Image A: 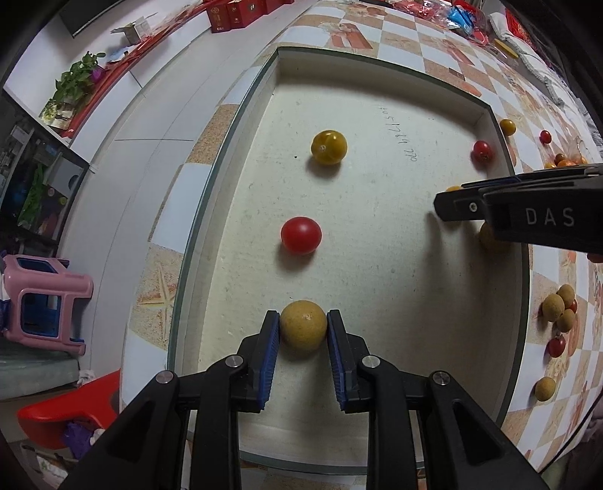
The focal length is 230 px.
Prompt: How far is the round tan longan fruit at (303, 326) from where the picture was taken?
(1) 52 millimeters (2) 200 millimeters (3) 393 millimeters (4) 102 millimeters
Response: 4

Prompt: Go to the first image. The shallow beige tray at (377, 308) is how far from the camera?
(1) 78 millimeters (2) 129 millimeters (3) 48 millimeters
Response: 2

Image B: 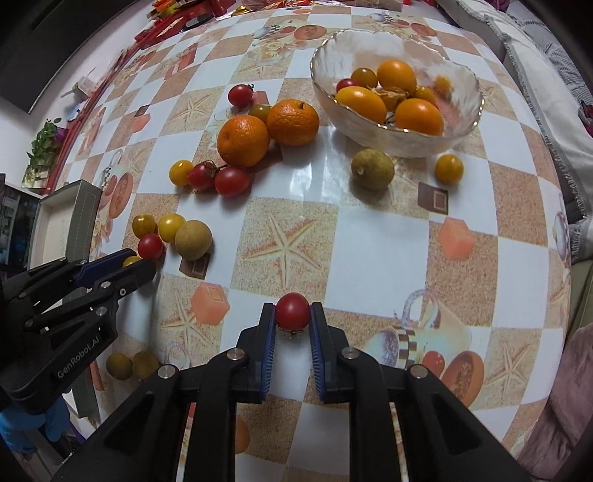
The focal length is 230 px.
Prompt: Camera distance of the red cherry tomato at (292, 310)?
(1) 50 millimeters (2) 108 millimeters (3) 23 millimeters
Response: 2

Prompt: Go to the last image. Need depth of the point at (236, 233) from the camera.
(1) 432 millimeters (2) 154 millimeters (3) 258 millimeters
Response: 2

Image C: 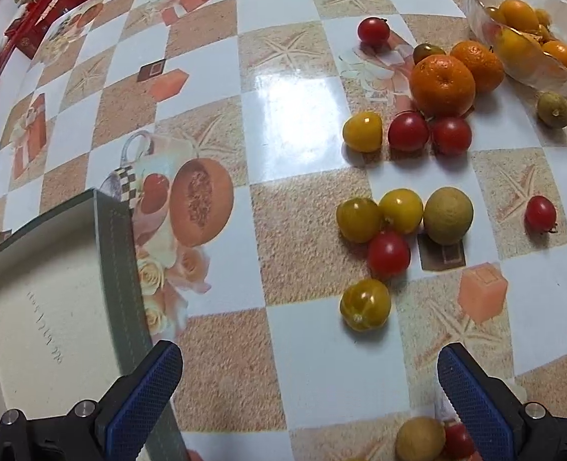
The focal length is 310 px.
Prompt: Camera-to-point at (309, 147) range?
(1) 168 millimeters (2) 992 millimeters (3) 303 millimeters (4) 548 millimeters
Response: 1

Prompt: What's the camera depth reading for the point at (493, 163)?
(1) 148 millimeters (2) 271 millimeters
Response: 1

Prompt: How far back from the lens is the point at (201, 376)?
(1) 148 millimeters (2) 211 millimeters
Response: 1

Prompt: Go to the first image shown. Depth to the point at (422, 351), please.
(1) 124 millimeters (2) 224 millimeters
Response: 1

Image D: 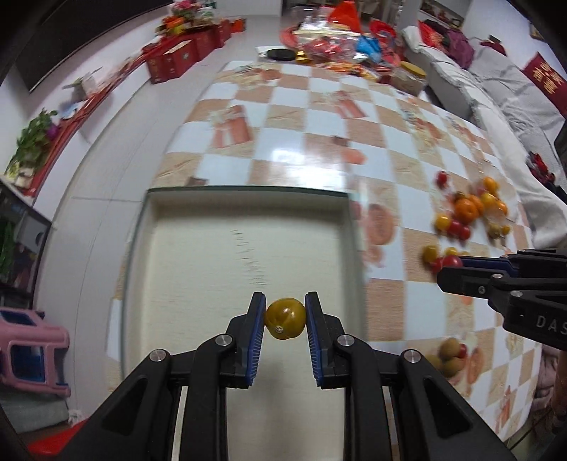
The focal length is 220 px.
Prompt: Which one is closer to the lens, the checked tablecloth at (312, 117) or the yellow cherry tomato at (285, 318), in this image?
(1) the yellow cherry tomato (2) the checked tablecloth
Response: 1

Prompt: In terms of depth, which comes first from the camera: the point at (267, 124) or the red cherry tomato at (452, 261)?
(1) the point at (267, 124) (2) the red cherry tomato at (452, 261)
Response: 2

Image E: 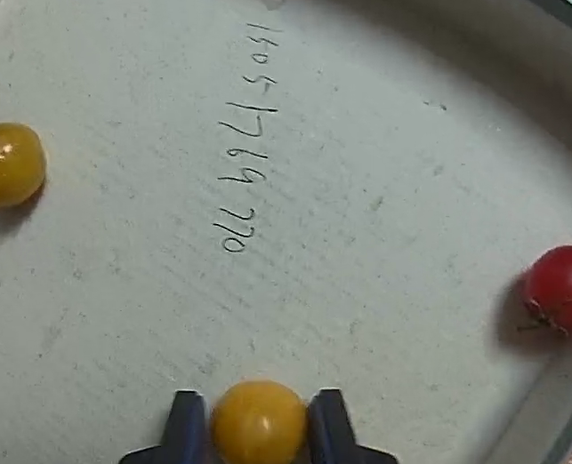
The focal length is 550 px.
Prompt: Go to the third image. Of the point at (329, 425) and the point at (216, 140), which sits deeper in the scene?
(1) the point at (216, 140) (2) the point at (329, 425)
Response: 1

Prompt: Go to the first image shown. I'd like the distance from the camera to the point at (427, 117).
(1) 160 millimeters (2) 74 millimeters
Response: 1

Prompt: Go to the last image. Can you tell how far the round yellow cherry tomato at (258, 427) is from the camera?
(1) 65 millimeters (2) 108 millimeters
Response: 2

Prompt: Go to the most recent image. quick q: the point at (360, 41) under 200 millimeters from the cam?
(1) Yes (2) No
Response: 1

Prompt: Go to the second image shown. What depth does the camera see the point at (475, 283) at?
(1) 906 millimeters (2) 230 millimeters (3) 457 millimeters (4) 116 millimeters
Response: 4

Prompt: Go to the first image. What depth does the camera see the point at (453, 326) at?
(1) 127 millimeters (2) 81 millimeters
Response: 1

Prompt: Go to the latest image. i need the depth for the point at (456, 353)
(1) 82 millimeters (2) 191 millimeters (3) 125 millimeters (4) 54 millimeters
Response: 3

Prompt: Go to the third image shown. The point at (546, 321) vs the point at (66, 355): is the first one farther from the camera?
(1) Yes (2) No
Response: 2

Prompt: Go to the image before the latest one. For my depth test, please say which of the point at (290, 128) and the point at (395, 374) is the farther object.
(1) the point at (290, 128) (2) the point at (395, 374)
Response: 1

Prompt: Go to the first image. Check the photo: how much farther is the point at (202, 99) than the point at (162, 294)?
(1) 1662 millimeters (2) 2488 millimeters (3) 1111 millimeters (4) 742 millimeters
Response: 4

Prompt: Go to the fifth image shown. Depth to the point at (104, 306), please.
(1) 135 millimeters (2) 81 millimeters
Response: 1

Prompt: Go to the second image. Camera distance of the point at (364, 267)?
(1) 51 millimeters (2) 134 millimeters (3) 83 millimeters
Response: 2

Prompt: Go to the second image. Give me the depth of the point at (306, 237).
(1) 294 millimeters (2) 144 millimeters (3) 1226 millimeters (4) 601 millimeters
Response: 2

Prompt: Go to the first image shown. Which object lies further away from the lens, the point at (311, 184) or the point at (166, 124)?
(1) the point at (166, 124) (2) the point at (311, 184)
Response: 1

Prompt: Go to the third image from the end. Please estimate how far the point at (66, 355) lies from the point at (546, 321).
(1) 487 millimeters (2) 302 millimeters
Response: 2

